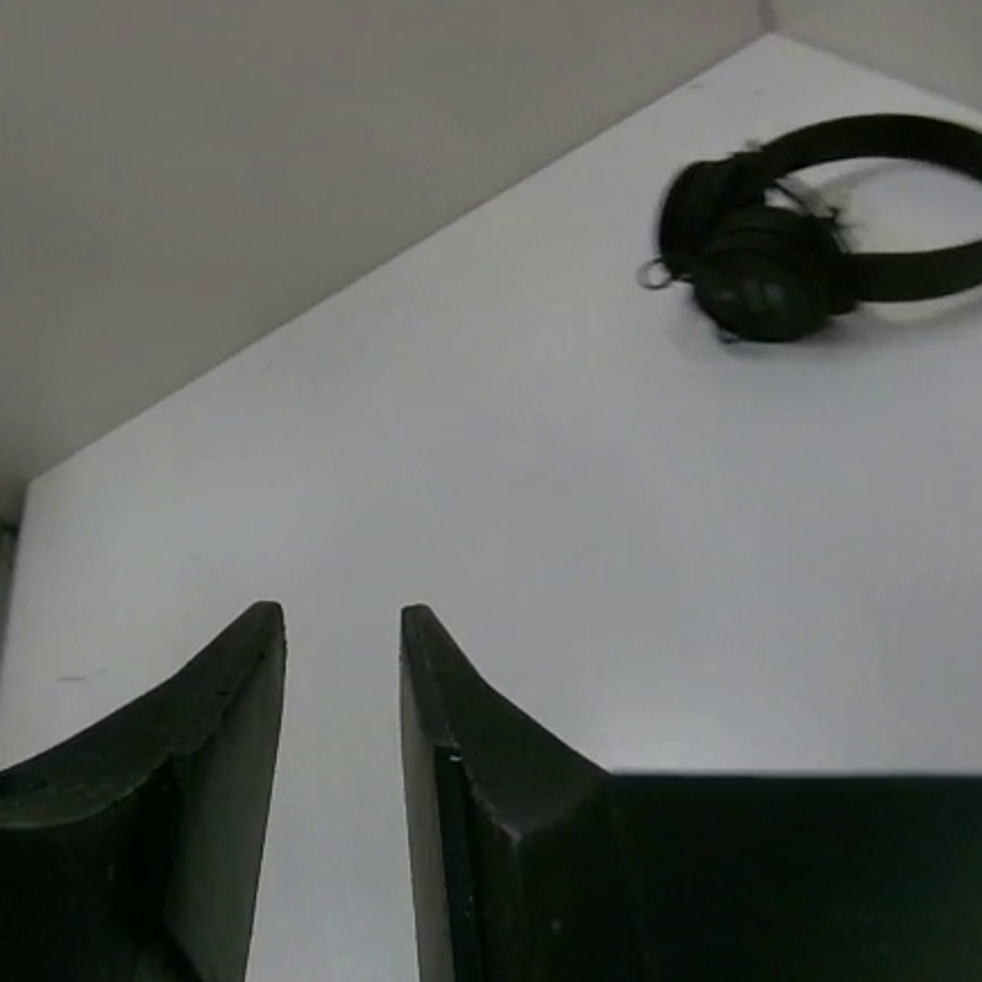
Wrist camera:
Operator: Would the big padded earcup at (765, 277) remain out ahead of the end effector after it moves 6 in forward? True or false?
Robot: True.
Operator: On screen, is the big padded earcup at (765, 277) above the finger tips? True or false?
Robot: True.
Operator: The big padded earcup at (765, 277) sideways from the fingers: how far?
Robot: Right by 7.7 in.
